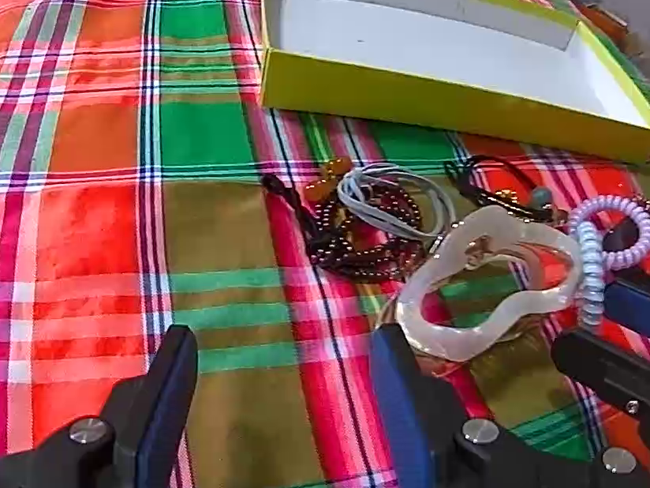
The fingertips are 1.4 inches off the tabletop.
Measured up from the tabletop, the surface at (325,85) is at 0.7 inches.
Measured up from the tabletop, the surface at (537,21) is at 0.9 inches.
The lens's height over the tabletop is 6.2 inches.
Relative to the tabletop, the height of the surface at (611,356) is 1.8 inches.
